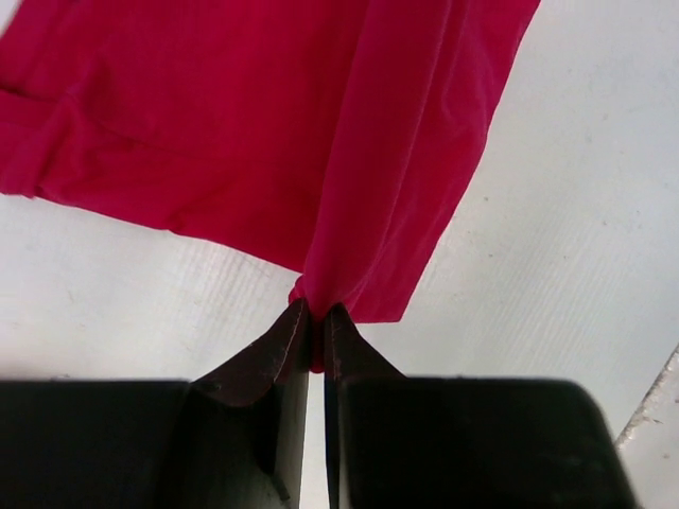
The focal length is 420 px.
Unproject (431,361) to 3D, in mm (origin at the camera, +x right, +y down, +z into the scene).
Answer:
(71, 73, 304)

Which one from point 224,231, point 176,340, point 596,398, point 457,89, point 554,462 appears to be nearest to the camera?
point 554,462

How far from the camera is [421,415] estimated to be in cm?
3.3

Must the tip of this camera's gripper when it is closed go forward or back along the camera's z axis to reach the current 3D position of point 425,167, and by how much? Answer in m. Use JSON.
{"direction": "forward", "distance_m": 0.092}

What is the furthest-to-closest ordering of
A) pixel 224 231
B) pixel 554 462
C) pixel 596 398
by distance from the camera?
pixel 596 398 > pixel 224 231 > pixel 554 462

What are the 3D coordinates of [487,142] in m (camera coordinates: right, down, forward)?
(0.099, -0.077, 0.268)

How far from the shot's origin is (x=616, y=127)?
0.27 m

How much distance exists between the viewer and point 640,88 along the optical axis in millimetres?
265

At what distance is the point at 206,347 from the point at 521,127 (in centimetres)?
25.8

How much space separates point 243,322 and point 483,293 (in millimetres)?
170

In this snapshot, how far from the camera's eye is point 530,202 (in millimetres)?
279

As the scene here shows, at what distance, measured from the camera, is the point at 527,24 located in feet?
0.81

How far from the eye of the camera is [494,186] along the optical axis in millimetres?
275

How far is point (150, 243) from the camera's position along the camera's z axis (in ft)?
0.88

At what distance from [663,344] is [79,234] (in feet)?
1.40

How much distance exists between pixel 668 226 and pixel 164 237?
13.71 inches

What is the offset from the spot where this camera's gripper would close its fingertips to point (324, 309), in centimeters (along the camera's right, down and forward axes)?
(0.2, -0.2, -1.8)

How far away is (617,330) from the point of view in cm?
30.8

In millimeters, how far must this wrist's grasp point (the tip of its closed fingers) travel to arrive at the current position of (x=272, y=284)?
138

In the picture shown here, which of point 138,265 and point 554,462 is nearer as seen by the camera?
point 554,462

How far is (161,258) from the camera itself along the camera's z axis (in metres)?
0.27

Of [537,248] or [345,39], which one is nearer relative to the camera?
[345,39]

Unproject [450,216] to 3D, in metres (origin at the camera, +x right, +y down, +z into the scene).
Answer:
(0.074, -0.029, 0.267)

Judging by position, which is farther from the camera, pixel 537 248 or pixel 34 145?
pixel 537 248

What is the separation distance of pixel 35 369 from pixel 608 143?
1.379 ft

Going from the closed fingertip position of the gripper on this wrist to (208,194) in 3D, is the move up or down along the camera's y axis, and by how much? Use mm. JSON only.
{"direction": "up", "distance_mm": 58}

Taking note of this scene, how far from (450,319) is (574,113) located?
15.9 centimetres
